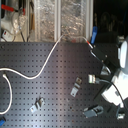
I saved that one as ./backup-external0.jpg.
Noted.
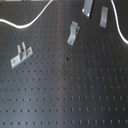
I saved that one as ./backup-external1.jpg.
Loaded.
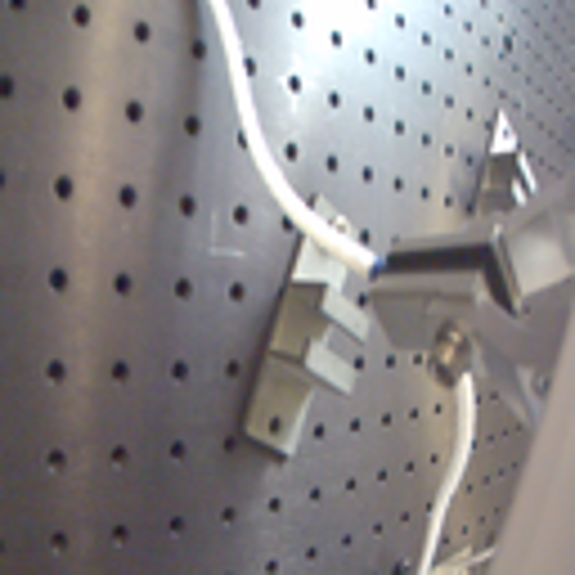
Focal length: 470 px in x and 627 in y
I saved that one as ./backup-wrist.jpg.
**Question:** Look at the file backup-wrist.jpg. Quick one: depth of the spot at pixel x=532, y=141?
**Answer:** I'd estimate 367 millimeters.

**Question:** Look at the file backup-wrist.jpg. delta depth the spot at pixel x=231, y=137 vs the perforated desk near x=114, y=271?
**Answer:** I'd say 28 millimeters.

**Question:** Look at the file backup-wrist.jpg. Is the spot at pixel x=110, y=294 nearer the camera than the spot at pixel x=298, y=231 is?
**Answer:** yep

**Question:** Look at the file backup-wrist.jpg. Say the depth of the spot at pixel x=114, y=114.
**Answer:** The spot at pixel x=114, y=114 sits about 164 millimeters away.

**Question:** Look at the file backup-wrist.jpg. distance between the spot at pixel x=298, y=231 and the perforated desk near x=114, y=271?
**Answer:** My estimate is 87 millimeters.

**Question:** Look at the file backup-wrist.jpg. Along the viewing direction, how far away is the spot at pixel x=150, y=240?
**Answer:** Around 175 millimeters.

